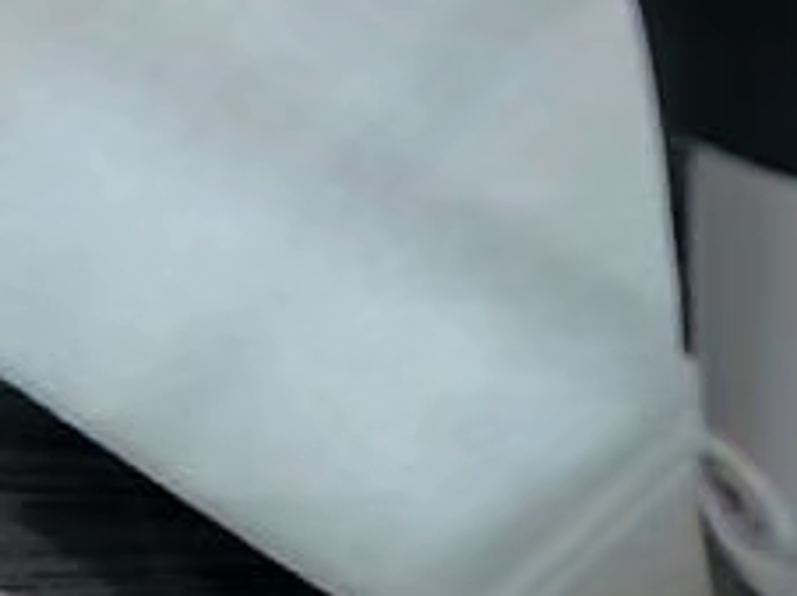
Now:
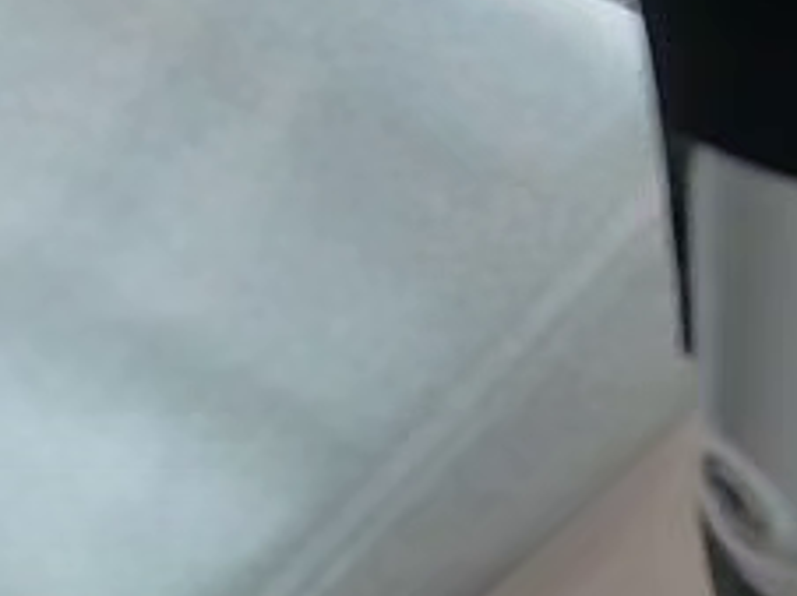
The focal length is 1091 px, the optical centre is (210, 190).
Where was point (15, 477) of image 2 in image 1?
[356, 356]
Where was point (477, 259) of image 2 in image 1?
out of view
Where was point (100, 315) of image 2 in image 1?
[448, 196]
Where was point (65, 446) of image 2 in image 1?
[406, 327]
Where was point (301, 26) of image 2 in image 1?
out of view
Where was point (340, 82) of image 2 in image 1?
out of view
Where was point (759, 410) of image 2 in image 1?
on the gripper
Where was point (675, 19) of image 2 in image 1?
on the gripper
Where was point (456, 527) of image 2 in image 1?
out of view
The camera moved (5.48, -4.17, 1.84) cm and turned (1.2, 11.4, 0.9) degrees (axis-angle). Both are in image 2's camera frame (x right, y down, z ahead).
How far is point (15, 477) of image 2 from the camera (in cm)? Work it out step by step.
In image 1: (356, 356)
Lens distortion: small
Without the rotation = (356, 356) rotated by (-1.2, -11.4, -0.9) degrees = (141, 378)
Disparity in x = 141 − 15 = 126 px
Pixels from centre = 141 − 210 = -69 px
Depth = (focal length × move right − pixels from centre × move ahead) / disparity = (1091 × 5.48 − (-69) × 1.84) / 126 = (5978.68 − (-126.96)) / 126 = 6105.64 / 126 = 48.5 cm
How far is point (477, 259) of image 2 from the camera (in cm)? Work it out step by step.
In image 1: out of view, so can't triangulate
Depth by eye ≈ 46.6 cm
